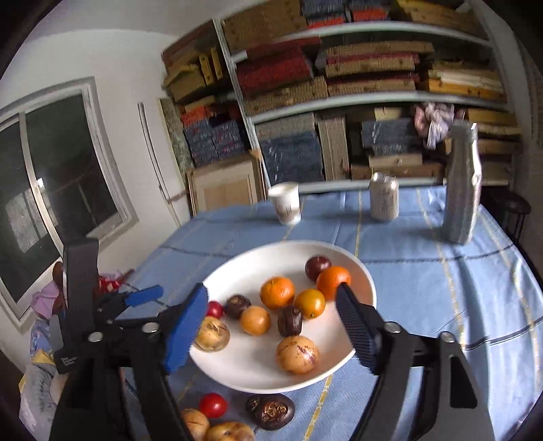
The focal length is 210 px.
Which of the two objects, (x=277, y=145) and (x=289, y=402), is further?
(x=277, y=145)

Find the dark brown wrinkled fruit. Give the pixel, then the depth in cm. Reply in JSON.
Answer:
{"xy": [290, 320], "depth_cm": 21.4}

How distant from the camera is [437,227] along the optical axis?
0.325 m

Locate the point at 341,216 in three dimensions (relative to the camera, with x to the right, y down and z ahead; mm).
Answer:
(158, -33, 466)

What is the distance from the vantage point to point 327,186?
1.295 metres

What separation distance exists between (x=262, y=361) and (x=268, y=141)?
131.5cm

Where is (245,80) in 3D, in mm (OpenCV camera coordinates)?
(-163, -898, 1002)

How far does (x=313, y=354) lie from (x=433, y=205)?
44.3cm

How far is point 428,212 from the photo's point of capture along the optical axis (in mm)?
377

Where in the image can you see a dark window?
(58, 176)

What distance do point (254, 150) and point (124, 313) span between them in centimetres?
118.2

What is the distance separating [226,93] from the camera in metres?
1.483

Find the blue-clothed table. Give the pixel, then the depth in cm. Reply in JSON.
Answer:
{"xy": [424, 271], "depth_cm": 25.3}

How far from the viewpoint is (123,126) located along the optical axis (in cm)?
103.2

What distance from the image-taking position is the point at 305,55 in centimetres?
86.5

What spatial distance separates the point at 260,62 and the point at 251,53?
0.268 feet

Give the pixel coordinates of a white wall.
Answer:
(102, 51)

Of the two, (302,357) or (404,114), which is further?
(404,114)

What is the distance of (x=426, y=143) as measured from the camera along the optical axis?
2.761ft

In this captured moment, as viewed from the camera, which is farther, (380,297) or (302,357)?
(380,297)

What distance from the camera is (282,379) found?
0.173 meters
